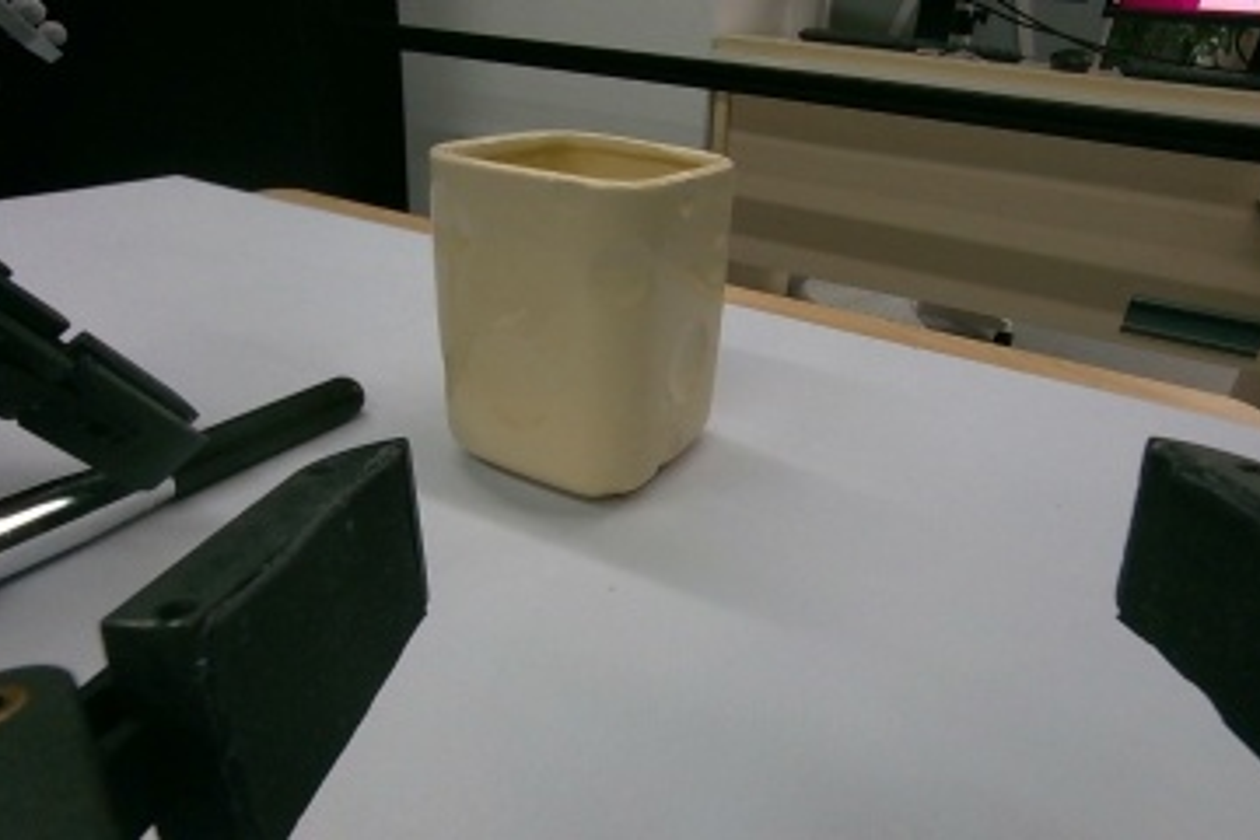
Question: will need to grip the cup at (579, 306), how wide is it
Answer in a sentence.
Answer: From the image, the width of the cup at (579, 306) is estimated at 9.5 centimetres.

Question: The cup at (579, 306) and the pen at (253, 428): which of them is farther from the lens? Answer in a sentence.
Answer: Comparing the pen at (253, 428) and the cup at (579, 306), the more distant object is the pen.

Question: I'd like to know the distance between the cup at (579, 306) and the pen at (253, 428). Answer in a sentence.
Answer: distance from the cup at (579, 306) to the pen at (253, 428) is roughly 13.2 centimetres

